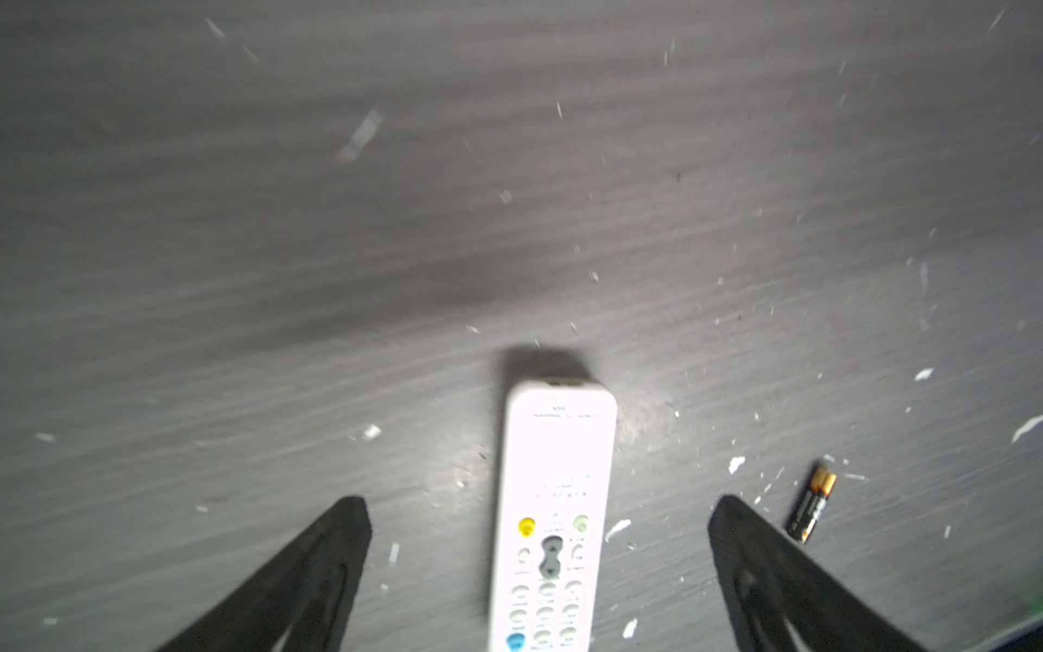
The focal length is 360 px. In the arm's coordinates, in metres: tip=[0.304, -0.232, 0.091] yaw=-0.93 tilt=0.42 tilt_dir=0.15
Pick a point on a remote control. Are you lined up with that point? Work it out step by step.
Remote control: at (559, 422)
Where the gripper would land: (495, 407)
Gap right in the picture ≈ 0.026 m
Gap up in the picture ≈ -0.001 m
Picture right, in the arm's axes = (cos(yaw), sin(yaw)) = (cos(-0.93), sin(-0.93)) = (0.598, -0.802)
Picture up, in the arm's axes = (-sin(yaw), cos(yaw)) = (0.802, 0.598)
Move = gap right × picture right + gap up × picture up = 0.026 × (0.598, -0.802) + (-0.001) × (0.802, 0.598) = (0.015, -0.021) m
Goal = tip + move = (0.304, -0.232) + (0.015, -0.021) = (0.319, -0.253) m
Distance to move = √(0.015² + (-0.021)²) = 0.026 m
Lined up (within 0.02 m)? 0.026 ≥ 0.02, so no
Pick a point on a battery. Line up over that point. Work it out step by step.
Battery: at (820, 487)
Where the gripper would land: (495, 407)
Gap right in the picture ≈ 0.188 m
Gap up in the picture ≈ -0.058 m
Picture right, in the arm's axes = (cos(yaw), sin(yaw)) = (cos(-0.93), sin(-0.93)) = (0.598, -0.802)
Picture up, in the arm's axes = (-sin(yaw), cos(yaw)) = (0.802, 0.598)
Move = gap right × picture right + gap up × picture up = 0.188 × (0.598, -0.802) + (-0.058) × (0.802, 0.598) = (0.066, -0.185) m
Goal = tip + move = (0.304, -0.232) + (0.066, -0.185) = (0.370, -0.417) m
Distance to move = √(0.066² + (-0.185)²) = 0.196 m
Lined up already (within 0.02 m)? 0.196 ≥ 0.02, so no
